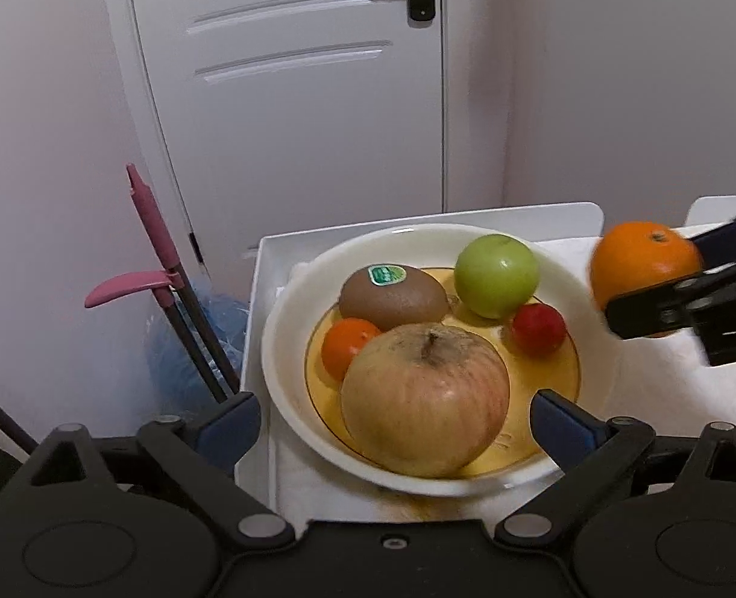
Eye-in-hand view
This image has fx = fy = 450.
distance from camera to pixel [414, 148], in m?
1.18 meters
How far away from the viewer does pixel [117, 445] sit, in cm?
9 centimeters
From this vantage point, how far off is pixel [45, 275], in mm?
632 millimeters
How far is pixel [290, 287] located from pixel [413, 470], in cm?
14 centimeters
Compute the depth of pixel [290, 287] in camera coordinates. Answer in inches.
11 inches
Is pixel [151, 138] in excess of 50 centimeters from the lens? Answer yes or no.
Yes
